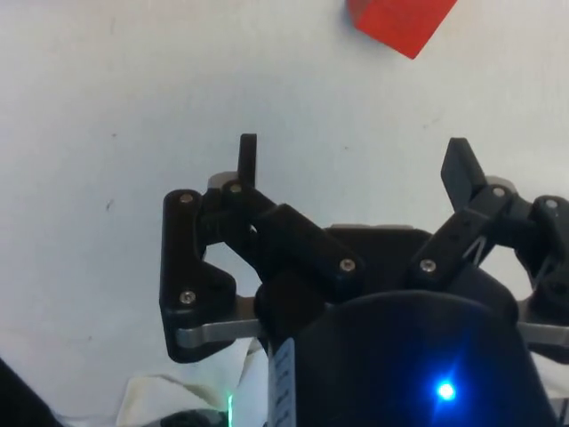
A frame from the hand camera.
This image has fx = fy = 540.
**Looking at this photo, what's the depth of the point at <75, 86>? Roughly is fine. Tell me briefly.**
Estimated at 43 centimetres.

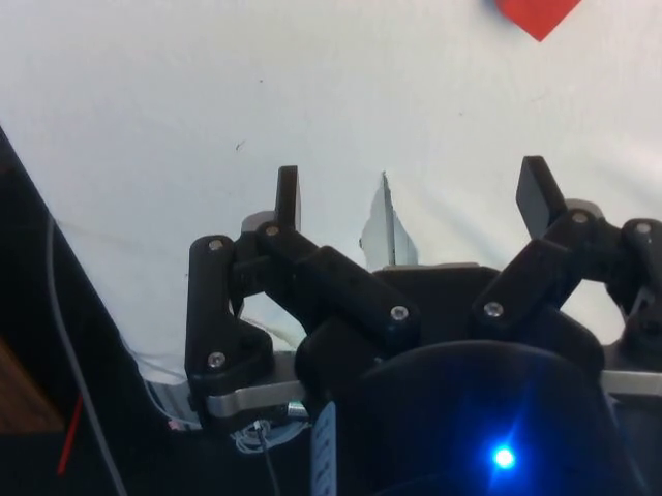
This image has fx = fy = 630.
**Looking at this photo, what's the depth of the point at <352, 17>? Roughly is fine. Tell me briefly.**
Estimated at 55 centimetres.

